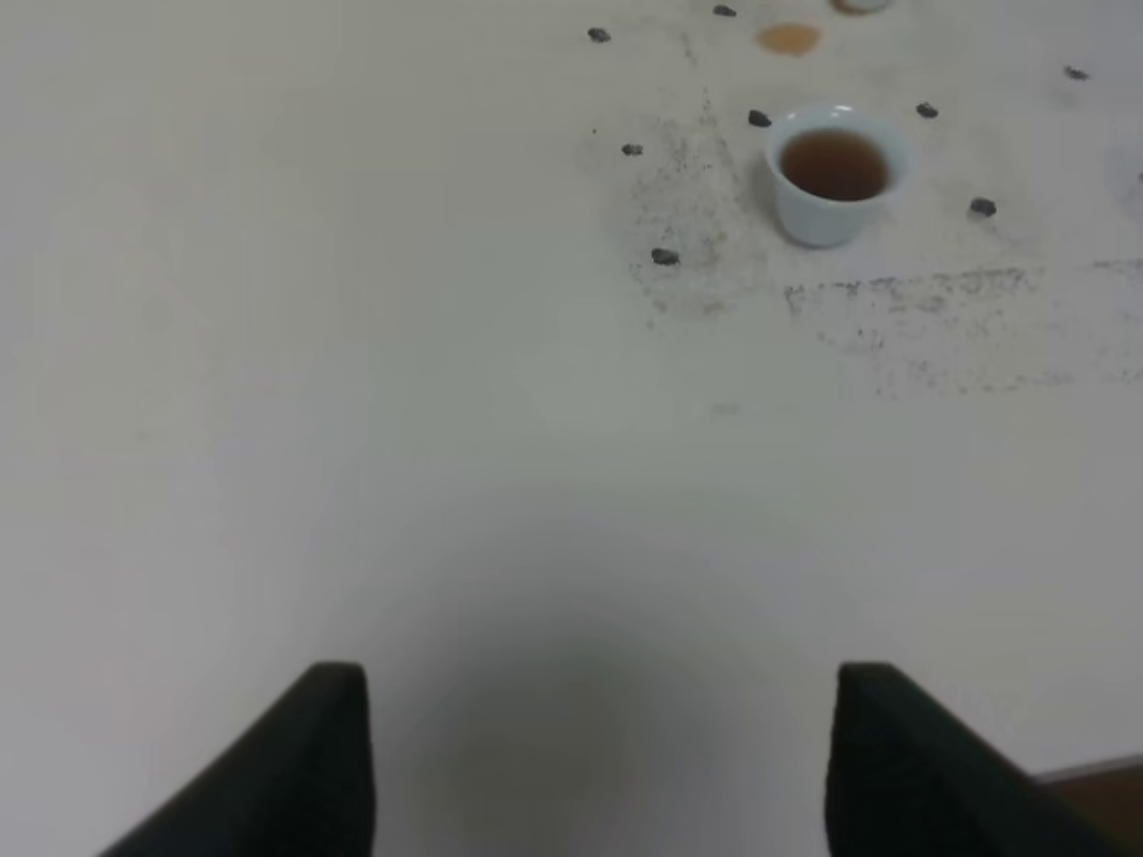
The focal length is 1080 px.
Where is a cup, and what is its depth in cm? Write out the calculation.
Pixel: (818, 222)
Endpoints: (825, 104), (853, 237)
Size in the image = sqrt((853 - 825)^2 + (237 - 104)^2) = 136 px
True size: about 5.5 cm
Distance = focal length * true size / size in the image = 1080 * 5.5 / 136 = 43.7 cm
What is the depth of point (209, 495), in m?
0.373
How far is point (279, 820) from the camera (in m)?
0.090
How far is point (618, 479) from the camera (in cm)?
38.4
